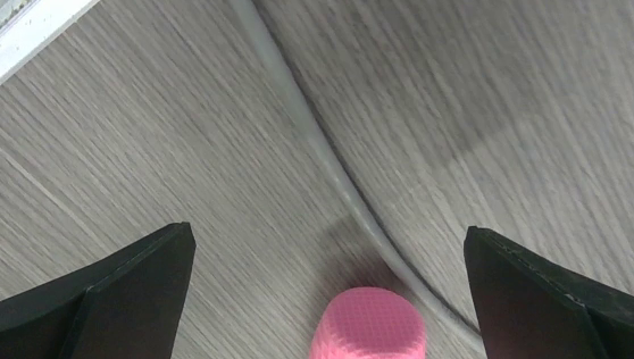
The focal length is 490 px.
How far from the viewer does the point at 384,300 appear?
17.1cm

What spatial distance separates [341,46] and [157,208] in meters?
0.092

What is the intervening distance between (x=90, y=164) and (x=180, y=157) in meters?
0.034

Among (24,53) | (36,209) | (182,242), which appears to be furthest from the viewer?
(36,209)

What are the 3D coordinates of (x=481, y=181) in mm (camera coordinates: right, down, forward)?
(58, 1, 171)

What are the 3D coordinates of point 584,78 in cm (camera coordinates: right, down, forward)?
(8.5, -3.2, 15.2)

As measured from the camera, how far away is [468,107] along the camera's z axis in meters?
0.159

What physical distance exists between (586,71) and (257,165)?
0.369ft

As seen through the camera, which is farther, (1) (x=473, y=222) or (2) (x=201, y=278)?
(2) (x=201, y=278)

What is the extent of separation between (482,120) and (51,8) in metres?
0.146

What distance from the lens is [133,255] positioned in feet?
0.388

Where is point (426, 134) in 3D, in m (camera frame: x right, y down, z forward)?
(0.037, -0.015, 0.164)

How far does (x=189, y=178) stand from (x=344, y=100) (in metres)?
0.064

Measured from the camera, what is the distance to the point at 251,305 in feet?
0.672

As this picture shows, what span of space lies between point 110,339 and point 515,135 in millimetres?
133

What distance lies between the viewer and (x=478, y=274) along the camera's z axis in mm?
135

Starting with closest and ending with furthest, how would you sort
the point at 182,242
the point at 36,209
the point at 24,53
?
the point at 182,242 → the point at 24,53 → the point at 36,209

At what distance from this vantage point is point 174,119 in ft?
0.556

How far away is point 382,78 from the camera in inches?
6.19

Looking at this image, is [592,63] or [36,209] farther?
[36,209]

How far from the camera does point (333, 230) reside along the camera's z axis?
7.26 inches

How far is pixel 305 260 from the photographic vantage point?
0.630 feet

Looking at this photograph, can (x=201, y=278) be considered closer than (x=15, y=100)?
No
